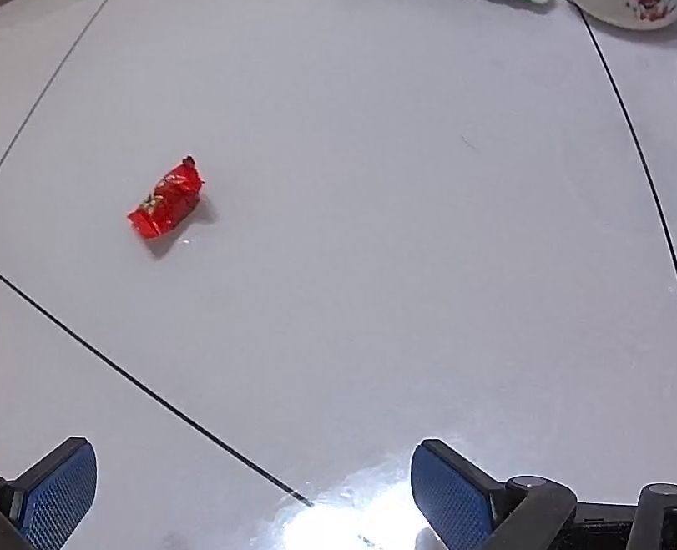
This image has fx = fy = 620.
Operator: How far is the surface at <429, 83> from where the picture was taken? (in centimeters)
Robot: 32.8
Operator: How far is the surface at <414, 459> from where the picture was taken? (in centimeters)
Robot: 13.6
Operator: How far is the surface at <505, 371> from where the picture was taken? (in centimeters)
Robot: 22.1
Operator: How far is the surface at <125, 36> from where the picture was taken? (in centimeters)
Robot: 42.2
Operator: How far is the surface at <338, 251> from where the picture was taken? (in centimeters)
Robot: 26.5
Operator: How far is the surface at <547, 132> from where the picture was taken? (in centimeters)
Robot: 29.3
